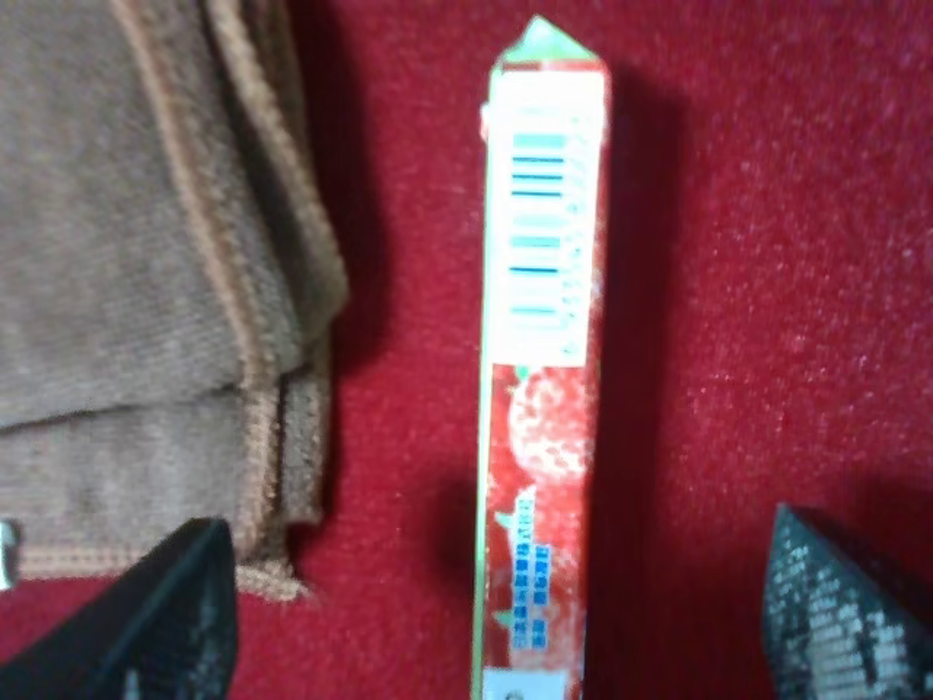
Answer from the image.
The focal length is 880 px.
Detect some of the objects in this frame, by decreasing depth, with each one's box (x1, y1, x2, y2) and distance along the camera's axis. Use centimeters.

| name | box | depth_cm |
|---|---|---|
| folded gray cloth | [0, 0, 346, 598] | 12.7 |
| red toothpaste box | [471, 18, 611, 700] | 11.4 |

